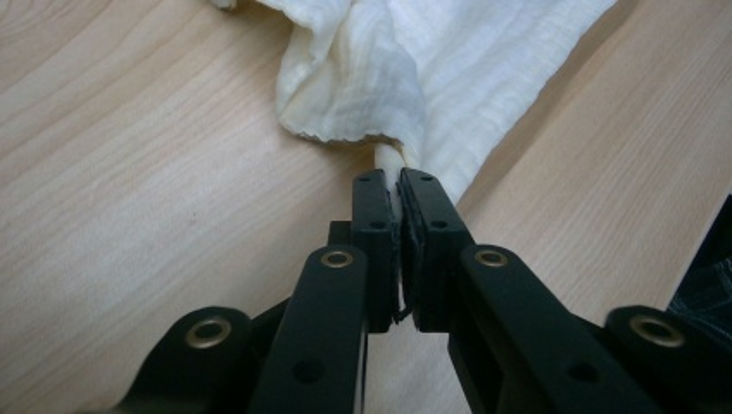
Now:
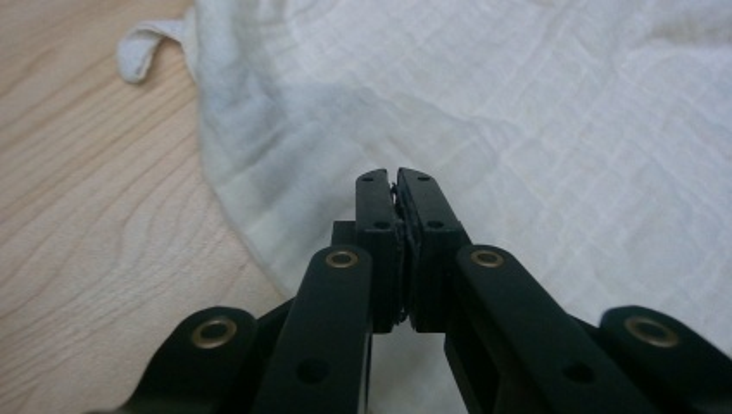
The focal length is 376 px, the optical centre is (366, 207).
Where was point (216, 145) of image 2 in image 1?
out of view
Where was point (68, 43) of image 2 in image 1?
out of view
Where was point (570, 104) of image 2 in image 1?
out of view
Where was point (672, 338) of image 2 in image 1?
on the gripper
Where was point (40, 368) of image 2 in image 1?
out of view
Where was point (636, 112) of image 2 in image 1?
out of view
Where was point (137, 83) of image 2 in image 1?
out of view
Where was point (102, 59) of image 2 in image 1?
out of view
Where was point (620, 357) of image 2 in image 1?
on the gripper
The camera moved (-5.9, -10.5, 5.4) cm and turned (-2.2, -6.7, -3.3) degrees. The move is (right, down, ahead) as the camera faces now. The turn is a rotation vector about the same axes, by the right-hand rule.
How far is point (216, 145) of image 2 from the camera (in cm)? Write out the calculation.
Same point in image 1: out of view, so can't triangulate
Depth by eye ≈ 12.3 cm
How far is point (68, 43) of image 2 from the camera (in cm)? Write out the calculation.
Same point in image 1: out of view, so can't triangulate
Depth by eye ≈ 13.2 cm
